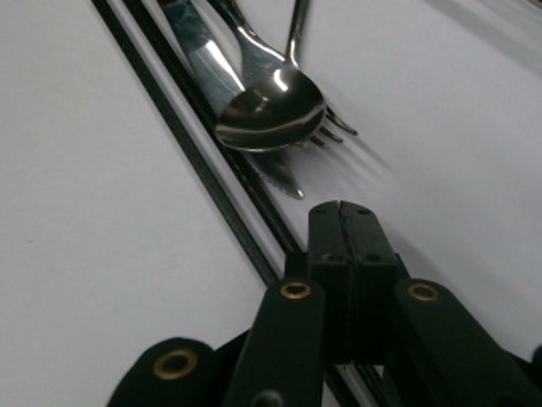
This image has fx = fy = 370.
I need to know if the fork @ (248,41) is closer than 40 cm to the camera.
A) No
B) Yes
B) Yes
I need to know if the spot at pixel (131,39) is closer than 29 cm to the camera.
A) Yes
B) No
A) Yes
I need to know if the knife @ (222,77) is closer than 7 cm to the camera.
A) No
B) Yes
A) No
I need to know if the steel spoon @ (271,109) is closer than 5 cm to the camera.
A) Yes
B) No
B) No
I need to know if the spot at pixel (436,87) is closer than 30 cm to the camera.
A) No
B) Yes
B) Yes
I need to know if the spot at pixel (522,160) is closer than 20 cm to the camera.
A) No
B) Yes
B) Yes
